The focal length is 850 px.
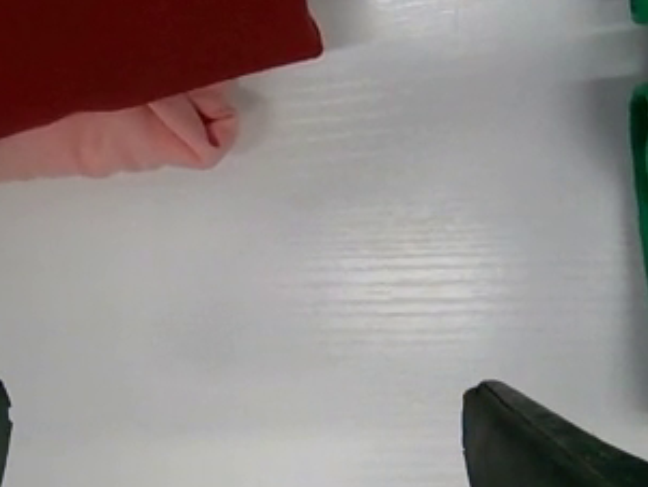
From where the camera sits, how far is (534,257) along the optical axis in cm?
23.3

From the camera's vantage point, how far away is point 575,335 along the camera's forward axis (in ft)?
0.779

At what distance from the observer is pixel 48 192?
10.21 inches

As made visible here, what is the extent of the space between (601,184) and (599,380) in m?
0.056

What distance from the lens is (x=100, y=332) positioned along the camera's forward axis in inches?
10.72

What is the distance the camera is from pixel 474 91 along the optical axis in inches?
8.77

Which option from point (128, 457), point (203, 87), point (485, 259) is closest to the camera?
point (203, 87)

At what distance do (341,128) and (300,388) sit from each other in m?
0.083

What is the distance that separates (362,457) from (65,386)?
104 millimetres

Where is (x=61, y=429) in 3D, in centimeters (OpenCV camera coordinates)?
(-9.3, 6.6, 29.0)

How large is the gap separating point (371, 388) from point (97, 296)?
0.302ft

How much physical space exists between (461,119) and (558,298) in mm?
56

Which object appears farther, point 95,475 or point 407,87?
point 95,475

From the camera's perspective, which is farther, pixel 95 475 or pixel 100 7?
pixel 95 475

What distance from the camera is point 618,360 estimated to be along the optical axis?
0.237 meters

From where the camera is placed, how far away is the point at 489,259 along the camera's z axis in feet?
0.775

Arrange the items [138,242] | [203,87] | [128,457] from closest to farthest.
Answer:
[203,87] < [138,242] < [128,457]

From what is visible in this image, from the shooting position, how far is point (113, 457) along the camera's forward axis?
0.288 meters

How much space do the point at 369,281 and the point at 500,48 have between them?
2.87 inches

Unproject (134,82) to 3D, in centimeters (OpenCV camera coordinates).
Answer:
(-4.5, -3.8, 19.8)

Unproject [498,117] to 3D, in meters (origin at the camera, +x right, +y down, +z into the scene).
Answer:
(0.045, -0.032, 0.223)

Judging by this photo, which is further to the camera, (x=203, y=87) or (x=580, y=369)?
(x=580, y=369)

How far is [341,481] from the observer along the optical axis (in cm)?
27.0
